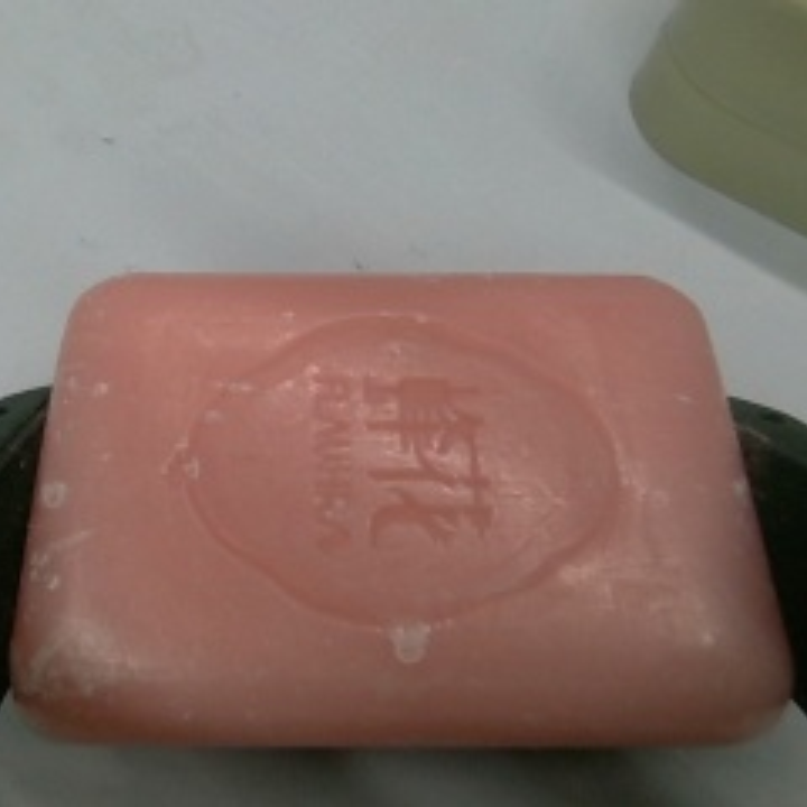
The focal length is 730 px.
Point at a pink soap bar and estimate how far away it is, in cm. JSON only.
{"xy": [395, 536], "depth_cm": 6.9}
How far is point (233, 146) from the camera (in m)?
0.133
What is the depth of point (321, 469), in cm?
7.2
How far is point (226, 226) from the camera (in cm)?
12.5
